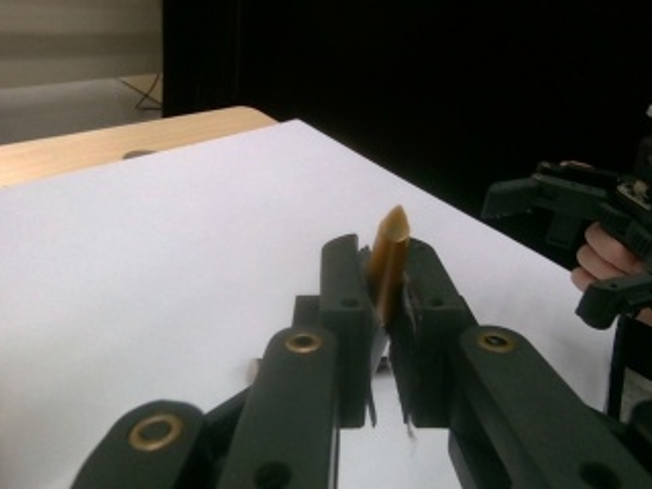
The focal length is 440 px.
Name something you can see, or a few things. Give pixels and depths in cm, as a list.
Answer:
- stick (388, 261): 8.6 cm

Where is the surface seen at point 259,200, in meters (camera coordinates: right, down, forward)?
(-0.070, -0.046, 0.469)

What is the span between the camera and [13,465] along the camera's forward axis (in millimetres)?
219

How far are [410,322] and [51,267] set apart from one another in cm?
32.2

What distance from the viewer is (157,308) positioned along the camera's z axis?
319mm

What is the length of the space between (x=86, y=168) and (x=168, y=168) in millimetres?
77

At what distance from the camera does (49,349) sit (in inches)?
10.70

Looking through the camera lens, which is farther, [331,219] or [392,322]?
[331,219]

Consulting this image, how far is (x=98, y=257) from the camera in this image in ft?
1.123

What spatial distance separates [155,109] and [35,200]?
1.760 metres

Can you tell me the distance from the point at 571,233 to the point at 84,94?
197.3 cm

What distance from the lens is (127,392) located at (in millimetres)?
264

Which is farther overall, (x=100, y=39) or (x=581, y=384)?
(x=100, y=39)

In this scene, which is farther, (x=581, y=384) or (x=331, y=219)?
(x=331, y=219)

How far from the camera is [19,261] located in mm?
318

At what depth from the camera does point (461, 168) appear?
106.6cm

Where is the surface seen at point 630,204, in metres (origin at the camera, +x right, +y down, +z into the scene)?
(0.196, -0.026, 0.279)

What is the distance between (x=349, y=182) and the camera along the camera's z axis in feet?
1.826
